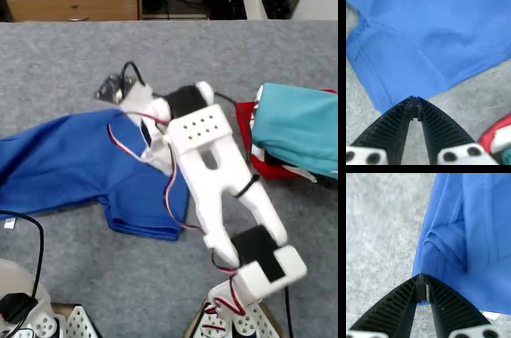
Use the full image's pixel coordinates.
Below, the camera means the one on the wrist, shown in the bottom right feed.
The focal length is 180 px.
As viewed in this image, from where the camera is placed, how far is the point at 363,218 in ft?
0.406

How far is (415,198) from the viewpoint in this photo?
11.7 cm

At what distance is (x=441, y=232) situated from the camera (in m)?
0.118

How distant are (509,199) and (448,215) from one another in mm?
40

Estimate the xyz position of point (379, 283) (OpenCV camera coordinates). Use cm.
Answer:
(-4.0, 2.3, 14.7)

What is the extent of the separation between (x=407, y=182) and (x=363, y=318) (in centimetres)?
8.2

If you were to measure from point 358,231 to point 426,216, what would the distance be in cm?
5.0

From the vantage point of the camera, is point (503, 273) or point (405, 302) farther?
point (503, 273)

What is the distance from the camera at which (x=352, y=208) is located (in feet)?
0.397

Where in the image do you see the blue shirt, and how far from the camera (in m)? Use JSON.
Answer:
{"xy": [499, 228], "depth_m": 0.119}

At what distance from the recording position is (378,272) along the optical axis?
14.2 centimetres

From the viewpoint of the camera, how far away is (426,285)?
0.394 ft

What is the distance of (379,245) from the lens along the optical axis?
132 millimetres

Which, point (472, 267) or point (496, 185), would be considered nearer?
point (496, 185)

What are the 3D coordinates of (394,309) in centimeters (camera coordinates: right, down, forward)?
(-1.7, 2.8, 9.4)

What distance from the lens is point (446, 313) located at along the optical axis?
91 mm

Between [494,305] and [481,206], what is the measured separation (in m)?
0.076
